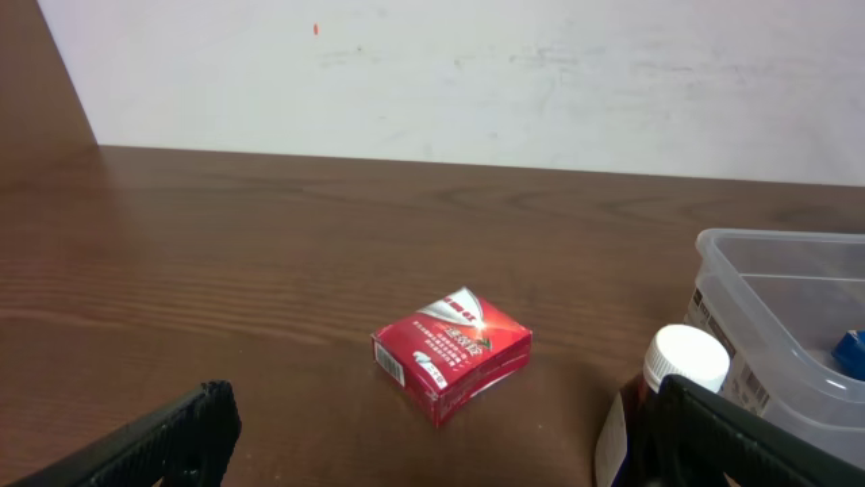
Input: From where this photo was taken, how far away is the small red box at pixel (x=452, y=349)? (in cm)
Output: 27.9 cm.
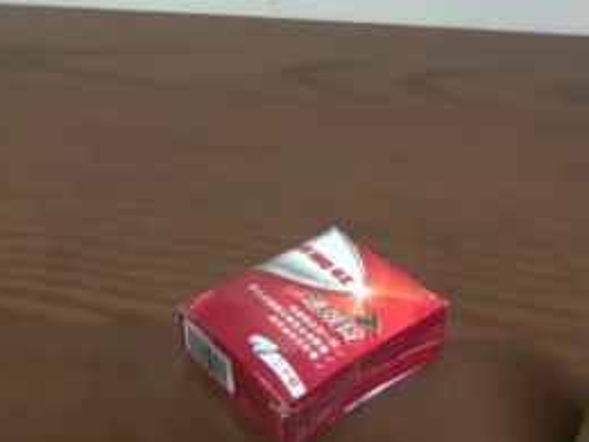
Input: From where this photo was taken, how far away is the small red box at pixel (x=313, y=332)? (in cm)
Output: 28.0 cm.
